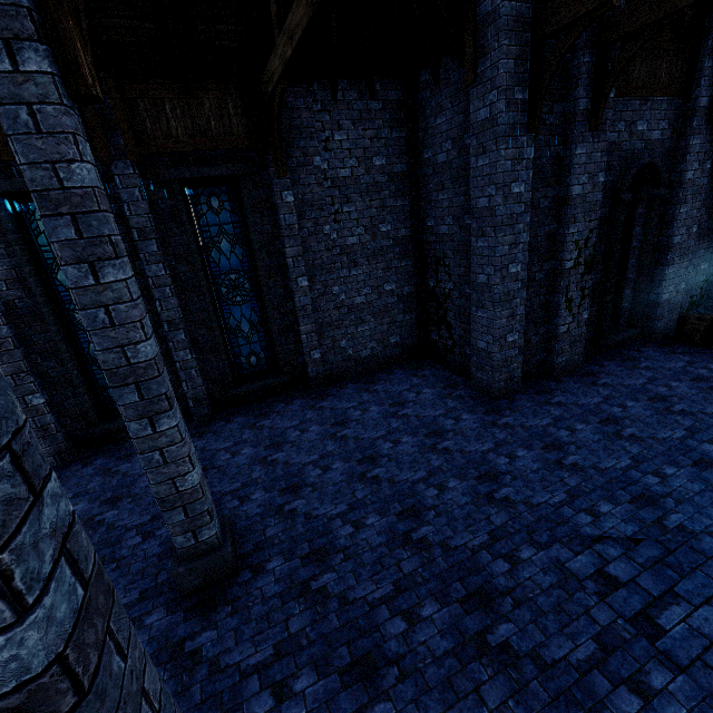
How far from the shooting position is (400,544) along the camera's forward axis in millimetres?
4953

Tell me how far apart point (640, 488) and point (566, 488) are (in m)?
1.02

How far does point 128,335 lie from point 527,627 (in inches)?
202

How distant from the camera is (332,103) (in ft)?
26.3

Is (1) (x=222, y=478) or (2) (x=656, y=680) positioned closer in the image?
(2) (x=656, y=680)

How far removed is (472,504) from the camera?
545 centimetres

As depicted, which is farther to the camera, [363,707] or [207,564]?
[207,564]

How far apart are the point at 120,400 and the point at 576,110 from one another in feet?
29.3

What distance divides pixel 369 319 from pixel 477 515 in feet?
19.6

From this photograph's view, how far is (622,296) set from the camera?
9.67m

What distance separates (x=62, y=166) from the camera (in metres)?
3.00

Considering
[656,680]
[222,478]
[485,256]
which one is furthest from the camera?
[485,256]

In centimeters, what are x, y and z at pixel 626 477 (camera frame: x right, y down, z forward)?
(423, 189, 558)

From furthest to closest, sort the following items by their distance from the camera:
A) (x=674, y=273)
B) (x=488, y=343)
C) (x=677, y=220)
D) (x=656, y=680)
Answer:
(x=674, y=273), (x=677, y=220), (x=488, y=343), (x=656, y=680)

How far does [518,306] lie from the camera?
7598 millimetres

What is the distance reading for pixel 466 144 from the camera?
24.2ft

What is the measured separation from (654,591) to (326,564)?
3.84 meters

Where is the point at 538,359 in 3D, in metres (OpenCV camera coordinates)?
(4.48, 0.07, 8.77)

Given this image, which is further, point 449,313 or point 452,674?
point 449,313

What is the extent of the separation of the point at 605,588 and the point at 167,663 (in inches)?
196

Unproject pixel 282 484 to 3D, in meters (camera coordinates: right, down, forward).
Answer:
(-1.33, 2.29, 6.40)

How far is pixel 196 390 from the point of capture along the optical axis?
338 inches

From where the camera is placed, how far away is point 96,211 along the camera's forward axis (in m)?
3.18
